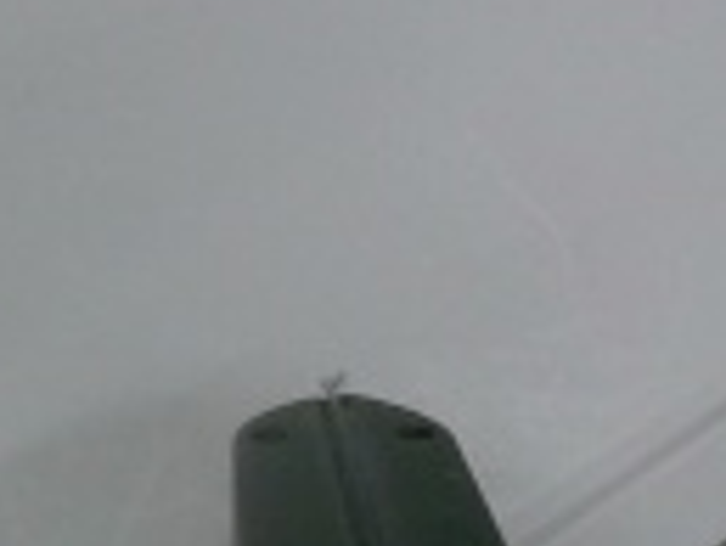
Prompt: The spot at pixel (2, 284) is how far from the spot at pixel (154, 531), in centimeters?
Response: Roughly 3.1 cm

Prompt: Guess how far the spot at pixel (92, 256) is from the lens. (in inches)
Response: Roughly 5.1 in

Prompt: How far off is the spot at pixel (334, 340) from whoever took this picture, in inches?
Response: Roughly 5.1 in

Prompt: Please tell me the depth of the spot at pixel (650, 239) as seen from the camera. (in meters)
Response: Roughly 0.136 m

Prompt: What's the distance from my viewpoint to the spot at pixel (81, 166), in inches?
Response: Roughly 5.2 in

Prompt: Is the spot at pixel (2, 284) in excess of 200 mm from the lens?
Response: No

